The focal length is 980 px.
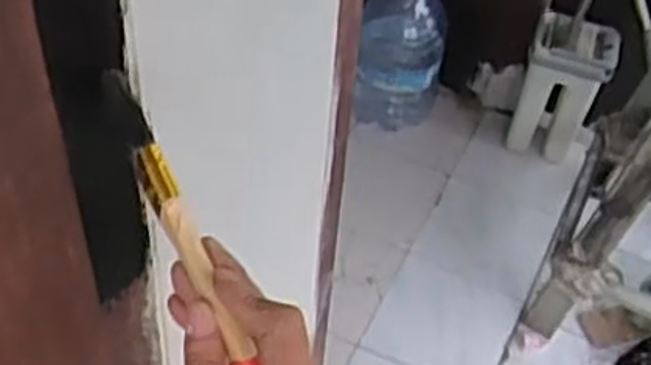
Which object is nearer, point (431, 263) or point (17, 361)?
point (17, 361)

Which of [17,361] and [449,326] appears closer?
[17,361]

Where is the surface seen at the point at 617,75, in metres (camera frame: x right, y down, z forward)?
(0.643, -0.236, 2.161)

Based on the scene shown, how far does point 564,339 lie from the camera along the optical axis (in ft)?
6.879

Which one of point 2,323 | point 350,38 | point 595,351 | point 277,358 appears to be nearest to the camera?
point 277,358

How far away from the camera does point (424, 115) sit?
237.7 centimetres

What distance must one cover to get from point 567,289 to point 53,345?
1.619m

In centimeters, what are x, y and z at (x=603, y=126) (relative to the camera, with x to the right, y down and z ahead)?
(62.8, -12.6, 221.4)

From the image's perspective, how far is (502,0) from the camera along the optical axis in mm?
2361

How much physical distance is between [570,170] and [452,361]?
560 mm

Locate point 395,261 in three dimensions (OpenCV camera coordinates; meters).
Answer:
(0.158, 0.179, 2.207)

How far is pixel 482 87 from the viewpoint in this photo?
8.127 feet

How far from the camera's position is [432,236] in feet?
7.434

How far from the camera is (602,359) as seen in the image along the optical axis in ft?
6.822

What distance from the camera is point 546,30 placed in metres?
2.281

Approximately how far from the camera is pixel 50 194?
17.78 inches

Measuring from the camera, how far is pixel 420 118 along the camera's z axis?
2.373 m

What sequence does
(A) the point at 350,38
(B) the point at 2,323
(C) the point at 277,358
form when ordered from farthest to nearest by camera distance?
(A) the point at 350,38
(B) the point at 2,323
(C) the point at 277,358

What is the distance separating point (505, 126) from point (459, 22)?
0.962 ft

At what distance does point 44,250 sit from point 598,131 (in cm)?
191.4

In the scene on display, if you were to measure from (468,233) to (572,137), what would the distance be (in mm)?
334

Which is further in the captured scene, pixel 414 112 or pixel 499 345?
pixel 414 112

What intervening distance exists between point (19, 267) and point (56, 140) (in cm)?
7.5
